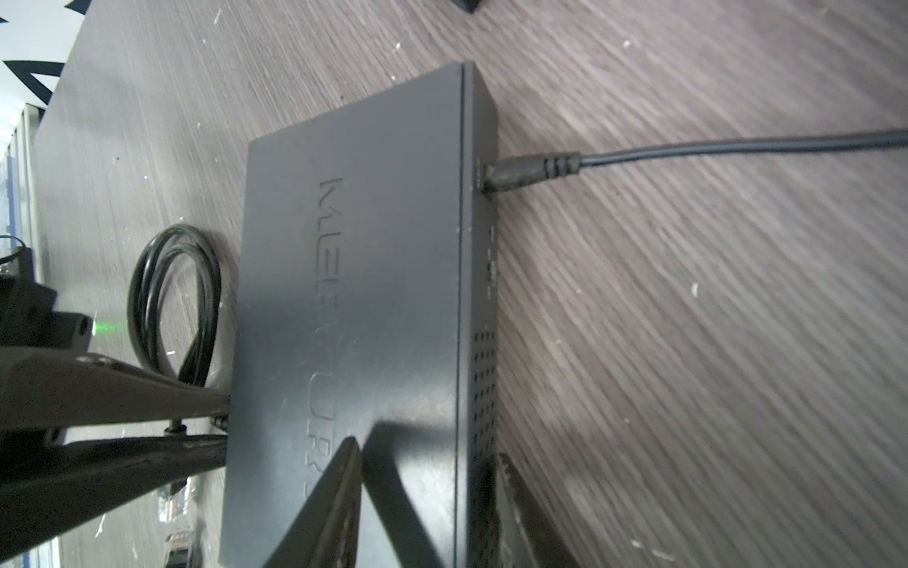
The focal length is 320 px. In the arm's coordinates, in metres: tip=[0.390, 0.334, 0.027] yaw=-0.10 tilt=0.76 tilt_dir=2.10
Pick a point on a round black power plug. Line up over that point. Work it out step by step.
Round black power plug: pixel (520, 172)
Going straight down, the gripper lands at: (432, 468)
Error right in the image: about 0.029 m
Error up in the image: about 0.079 m
Image right, in the arm's axes = (cos(yaw), sin(yaw)) = (cos(-0.10), sin(-0.10)) = (0.995, -0.100)
Image up, in the arm's axes = (-sin(yaw), cos(yaw)) = (0.100, 0.995)
Move = error right * image right + error up * image up = 0.029 * (0.995, -0.100) + 0.079 * (0.100, 0.995) = (0.037, 0.076) m
Goal = tip + move = (0.390, 0.334) + (0.037, 0.076) = (0.427, 0.410) m
Distance to move = sqrt(0.037^2 + 0.076^2) = 0.085 m
Lined up already (within 0.02 m)? 0.085 >= 0.02, so no
